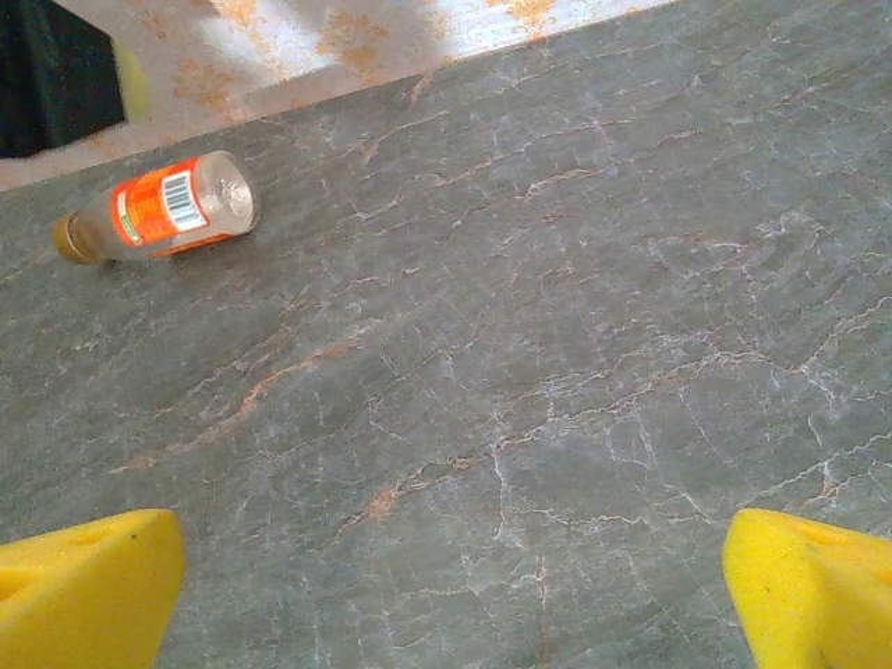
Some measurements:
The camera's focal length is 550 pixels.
Tell me the distance from the viewpoint to the bottle. Answer in cm. Roughly is fine. about 37 cm
The bottle width? Answer in cm. Roughly is fine. about 6 cm
How wide is the orange label at pixel (156,208), so I know how far to open the claw? Answer in cm. Roughly is fine. about 5 cm
